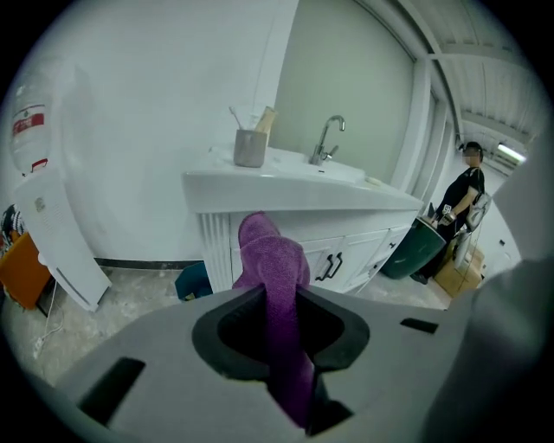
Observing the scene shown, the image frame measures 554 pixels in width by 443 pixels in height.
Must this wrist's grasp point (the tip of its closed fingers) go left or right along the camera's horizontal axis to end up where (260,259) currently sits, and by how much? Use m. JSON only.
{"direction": "left", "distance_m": 0.021}

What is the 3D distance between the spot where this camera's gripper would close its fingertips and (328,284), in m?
0.478

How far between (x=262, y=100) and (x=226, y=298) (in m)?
0.685

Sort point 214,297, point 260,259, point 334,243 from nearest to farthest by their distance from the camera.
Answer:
point 214,297 < point 260,259 < point 334,243

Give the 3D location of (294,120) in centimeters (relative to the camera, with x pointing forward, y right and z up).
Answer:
(65.3, 10.2, 59.0)

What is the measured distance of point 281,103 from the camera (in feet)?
1.910

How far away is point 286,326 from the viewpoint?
81 mm

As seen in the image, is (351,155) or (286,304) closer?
(286,304)

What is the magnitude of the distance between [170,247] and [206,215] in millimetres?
757

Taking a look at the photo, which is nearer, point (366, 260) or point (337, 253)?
point (337, 253)

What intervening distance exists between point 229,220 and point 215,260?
0.283 ft

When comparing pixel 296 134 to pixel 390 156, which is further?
pixel 390 156

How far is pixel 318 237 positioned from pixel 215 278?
0.752 feet

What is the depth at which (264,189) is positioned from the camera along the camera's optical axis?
0.455 feet

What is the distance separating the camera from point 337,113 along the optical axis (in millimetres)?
686

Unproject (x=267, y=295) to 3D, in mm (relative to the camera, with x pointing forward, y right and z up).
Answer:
(89, -8, -55)

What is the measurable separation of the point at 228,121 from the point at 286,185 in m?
0.536

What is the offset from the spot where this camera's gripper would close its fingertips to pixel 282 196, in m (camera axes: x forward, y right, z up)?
(0.042, -0.002, 0.082)

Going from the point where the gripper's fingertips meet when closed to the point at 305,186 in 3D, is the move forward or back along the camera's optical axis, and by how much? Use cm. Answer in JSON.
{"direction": "forward", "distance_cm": 4.6}

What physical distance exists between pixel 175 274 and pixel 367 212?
41.06 inches

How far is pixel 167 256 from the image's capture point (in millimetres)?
677

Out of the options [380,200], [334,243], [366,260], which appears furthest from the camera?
[366,260]

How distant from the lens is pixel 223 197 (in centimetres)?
12.6

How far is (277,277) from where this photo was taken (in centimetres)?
9.1

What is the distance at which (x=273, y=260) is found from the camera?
0.314 ft

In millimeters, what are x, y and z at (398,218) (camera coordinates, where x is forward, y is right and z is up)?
(422, 495, 11)

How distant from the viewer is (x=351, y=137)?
2.640 feet
